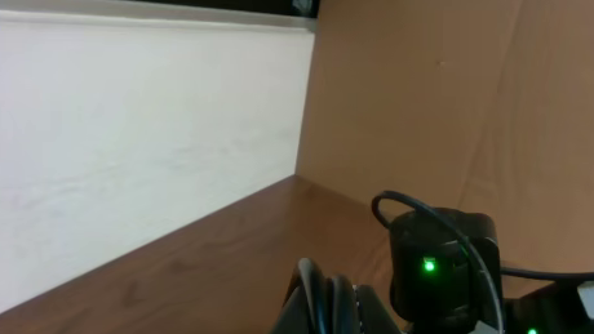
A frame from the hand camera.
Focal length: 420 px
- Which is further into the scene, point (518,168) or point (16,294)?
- Point (518,168)
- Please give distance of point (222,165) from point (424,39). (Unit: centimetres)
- About 47.3 centimeters
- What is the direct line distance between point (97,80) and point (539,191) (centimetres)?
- About 77.0 centimeters
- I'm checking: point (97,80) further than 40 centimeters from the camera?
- Yep
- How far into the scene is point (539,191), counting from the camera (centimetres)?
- About 77.2 centimeters
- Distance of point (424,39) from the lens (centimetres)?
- About 82.2 centimeters
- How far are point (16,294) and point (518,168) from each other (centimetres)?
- About 83.2 centimeters
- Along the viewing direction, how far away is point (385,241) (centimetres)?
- About 85.7 centimeters
